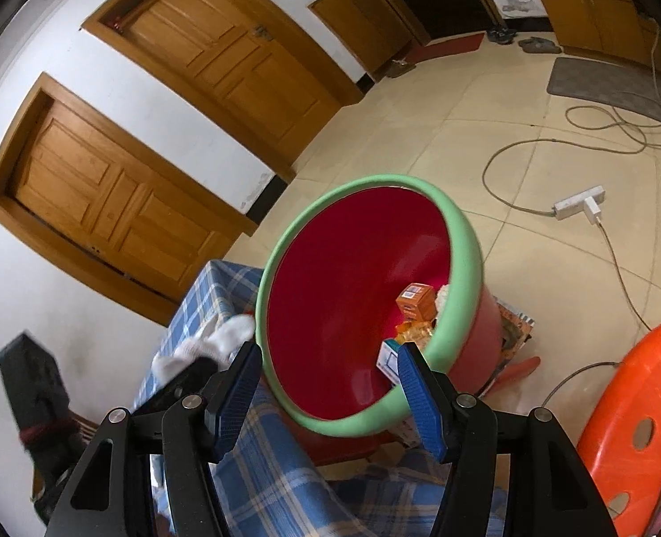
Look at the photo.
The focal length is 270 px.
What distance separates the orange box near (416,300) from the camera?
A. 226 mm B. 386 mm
B. 386 mm
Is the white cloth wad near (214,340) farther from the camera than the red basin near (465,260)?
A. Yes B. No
A. Yes
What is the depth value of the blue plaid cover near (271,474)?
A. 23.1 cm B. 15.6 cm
B. 15.6 cm
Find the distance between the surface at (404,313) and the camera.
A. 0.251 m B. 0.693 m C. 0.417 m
C. 0.417 m
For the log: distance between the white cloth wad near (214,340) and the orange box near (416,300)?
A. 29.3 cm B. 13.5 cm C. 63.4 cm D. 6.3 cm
A. 29.3 cm
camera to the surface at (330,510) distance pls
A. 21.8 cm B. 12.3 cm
B. 12.3 cm
